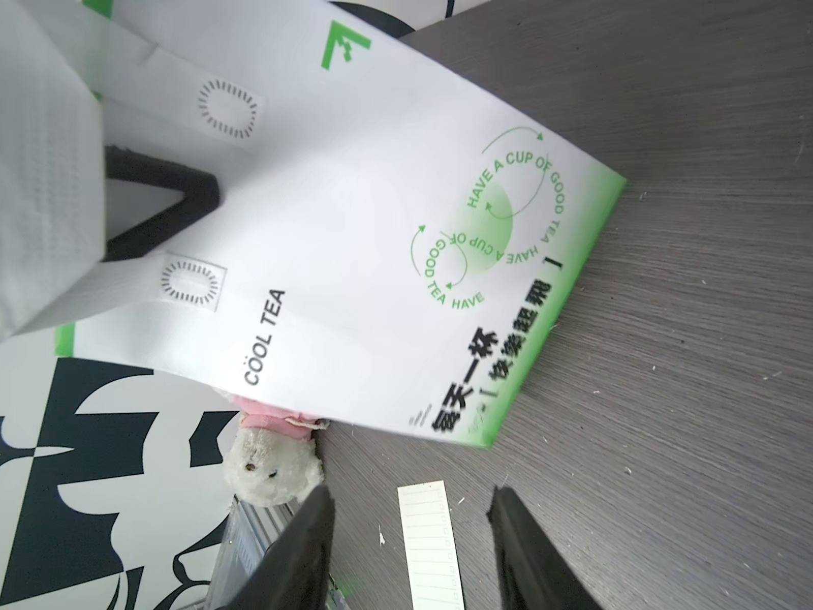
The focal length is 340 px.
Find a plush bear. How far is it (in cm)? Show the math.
Pixel: (272, 464)
Opposite edges: (231, 448), (320, 461)
Apparent size = sqrt((320 - 231)^2 + (461 - 448)^2) = 90 px
Actual size: about 11.8 cm
Distance from the camera = focal length * actual size / apparent size = 340 * 11.8 / 90 = 44.6 cm
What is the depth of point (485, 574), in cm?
30.4
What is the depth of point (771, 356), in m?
0.203
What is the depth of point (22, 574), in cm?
49.3
